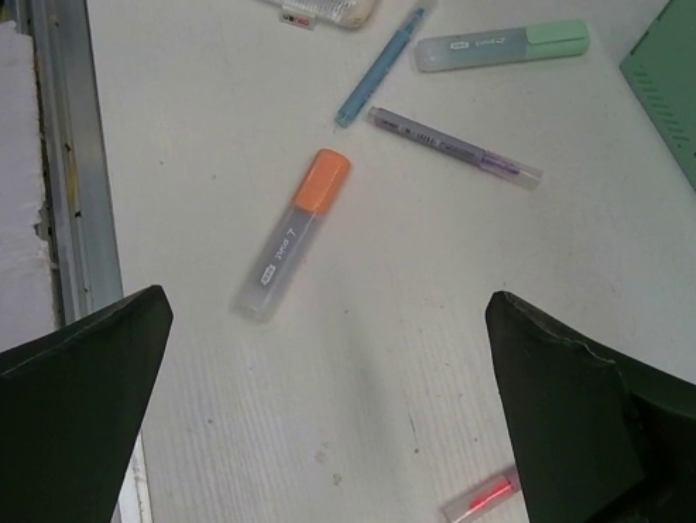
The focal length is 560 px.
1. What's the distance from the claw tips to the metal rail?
12 in.
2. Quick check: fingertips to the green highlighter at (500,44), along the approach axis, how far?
10 in.
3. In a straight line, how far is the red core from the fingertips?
8 in.
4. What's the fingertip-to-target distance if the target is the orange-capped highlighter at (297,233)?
8 in.
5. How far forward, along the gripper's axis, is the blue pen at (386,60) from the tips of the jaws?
10 in.
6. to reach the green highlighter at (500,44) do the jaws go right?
Yes.
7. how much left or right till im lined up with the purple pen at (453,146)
3 in to the right.
